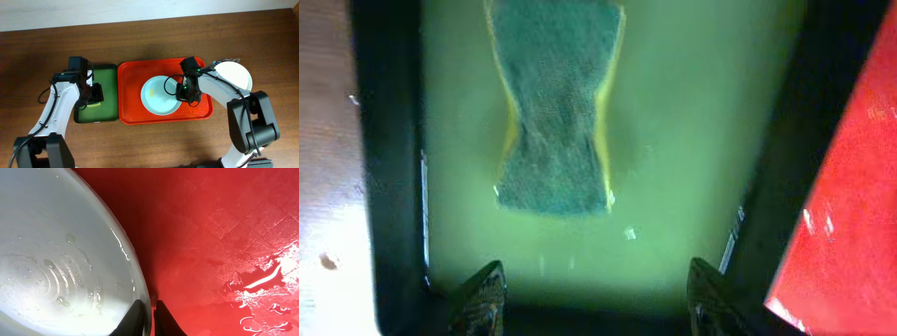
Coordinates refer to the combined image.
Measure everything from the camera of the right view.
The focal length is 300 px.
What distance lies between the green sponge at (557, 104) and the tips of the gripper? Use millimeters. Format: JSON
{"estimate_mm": 72}

